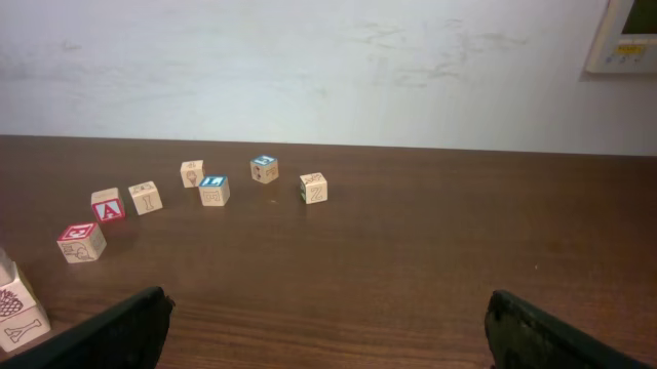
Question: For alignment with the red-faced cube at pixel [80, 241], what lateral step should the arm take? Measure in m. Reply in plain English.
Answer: The TCP must translate sideways to align with the red-faced cube at pixel [80, 241], by 0.257 m left.

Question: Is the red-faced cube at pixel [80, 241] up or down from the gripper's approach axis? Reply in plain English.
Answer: For pointing at the red-faced cube at pixel [80, 241], the required vertical shift in gripper coordinates is down.

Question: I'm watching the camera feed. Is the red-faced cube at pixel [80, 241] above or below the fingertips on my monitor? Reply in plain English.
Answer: In the image, the red-faced cube at pixel [80, 241] is above the fingertips.

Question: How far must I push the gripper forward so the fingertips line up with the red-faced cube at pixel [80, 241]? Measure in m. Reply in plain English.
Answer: The gripper's remaining advance to be level with the red-faced cube at pixel [80, 241] is 0.214 m.

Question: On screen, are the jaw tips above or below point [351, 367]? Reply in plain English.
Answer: The jaw tips appear above point [351, 367] in the picture.

